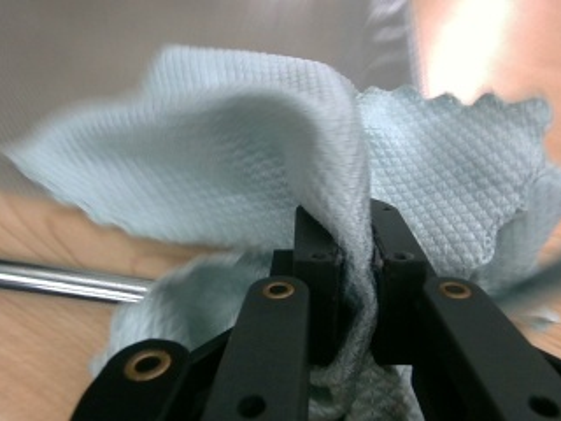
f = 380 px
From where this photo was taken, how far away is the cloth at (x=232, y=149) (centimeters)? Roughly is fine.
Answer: 10 cm
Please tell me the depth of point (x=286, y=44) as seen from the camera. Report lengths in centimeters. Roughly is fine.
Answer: 19 cm
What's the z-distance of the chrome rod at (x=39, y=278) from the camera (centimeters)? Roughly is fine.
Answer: 11 cm
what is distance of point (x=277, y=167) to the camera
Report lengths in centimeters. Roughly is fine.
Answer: 9 cm
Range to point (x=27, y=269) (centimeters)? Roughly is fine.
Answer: 11 cm
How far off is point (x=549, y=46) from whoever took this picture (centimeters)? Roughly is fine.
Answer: 24 cm
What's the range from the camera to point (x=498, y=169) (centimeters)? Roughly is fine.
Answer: 9 cm
